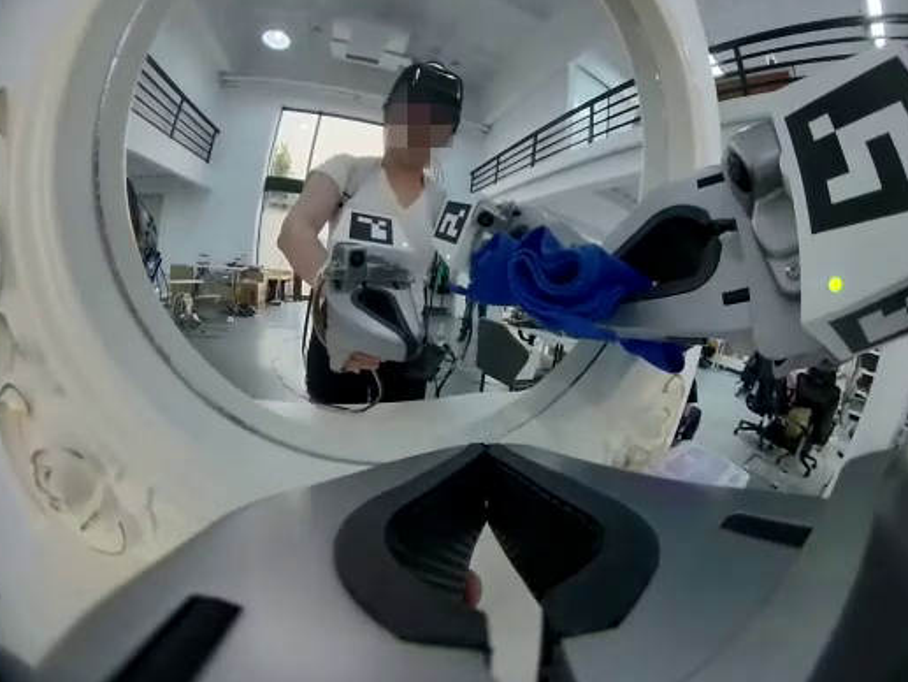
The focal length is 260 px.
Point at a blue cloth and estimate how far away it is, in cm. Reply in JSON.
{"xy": [571, 289], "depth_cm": 12.2}
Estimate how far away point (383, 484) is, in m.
0.067
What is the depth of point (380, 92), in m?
4.437
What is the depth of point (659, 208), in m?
0.130
